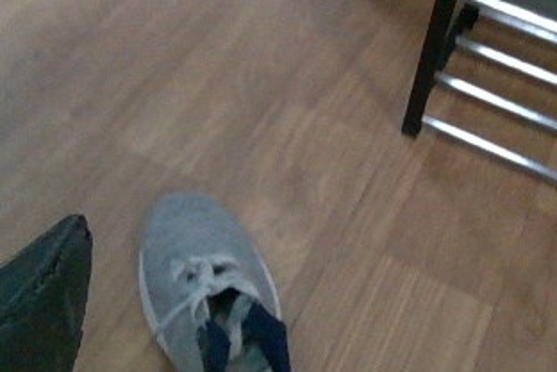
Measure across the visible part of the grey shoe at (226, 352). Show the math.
Physical size ≈ 7.7 cm
Edges: (175, 365), (286, 338)
Apparent size = √((286 - 175)² + (365 - 338)²) = 114 px
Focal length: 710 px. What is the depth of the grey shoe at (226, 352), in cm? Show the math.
Depth = focal length · physical size / apparent size = 710 · 7.7 / 114 = 48.0 cm
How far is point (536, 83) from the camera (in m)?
0.726
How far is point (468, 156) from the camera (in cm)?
66.2
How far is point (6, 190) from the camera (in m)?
0.610
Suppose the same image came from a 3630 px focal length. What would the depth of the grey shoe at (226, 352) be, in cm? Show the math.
Depth = focal length · physical size / apparent size = 3630 · 7.7 / 114 = 245.2 cm
